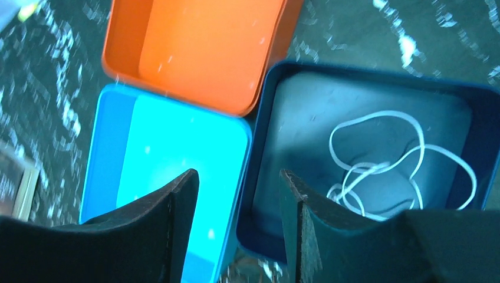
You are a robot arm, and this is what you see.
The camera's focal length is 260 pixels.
| the dark blue tray at (365, 91) horizontal side vs hand | right |
| the orange tray at (193, 49) left/right from fingers | 0.058 m to the left |
| the dark blue tray at (365, 91) camera range | 0.253 m |
| fingertip plane to the orange tray at (193, 49) | 0.202 m |
